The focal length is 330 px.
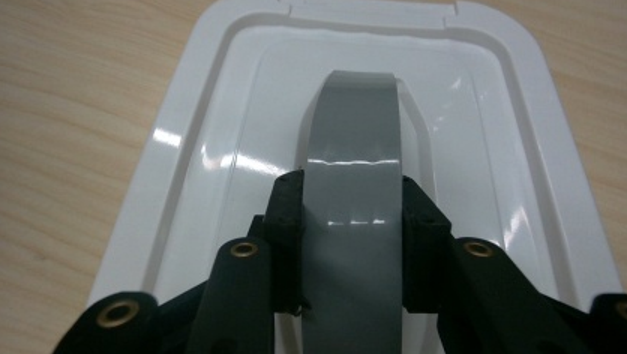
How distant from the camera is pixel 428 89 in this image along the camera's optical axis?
16.4 cm

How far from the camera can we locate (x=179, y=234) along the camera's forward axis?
13.5 centimetres

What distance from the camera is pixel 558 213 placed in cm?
13.3

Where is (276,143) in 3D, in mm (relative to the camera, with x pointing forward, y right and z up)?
(153, -17, 16)

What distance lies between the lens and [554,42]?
7.32 inches

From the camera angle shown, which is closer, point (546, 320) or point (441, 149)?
point (546, 320)

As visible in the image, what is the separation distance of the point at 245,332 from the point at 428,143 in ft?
0.424

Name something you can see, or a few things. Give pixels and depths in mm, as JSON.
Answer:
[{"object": "white plastic lid", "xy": [221, 131], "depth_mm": 155}, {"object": "grey strap handle", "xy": [356, 123], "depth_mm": 86}]

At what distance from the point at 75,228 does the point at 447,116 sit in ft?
0.571

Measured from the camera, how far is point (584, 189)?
13.9 cm

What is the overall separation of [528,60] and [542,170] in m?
0.064

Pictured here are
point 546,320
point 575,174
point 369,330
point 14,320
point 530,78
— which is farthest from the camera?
point 530,78

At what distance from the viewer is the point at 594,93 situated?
0.170 metres

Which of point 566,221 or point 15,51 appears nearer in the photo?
point 566,221

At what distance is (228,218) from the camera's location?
0.454ft

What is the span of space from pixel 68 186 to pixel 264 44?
0.381 ft

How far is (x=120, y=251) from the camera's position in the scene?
12.6 centimetres

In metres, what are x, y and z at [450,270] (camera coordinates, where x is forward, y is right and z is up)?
(0.067, 0.028, -0.019)
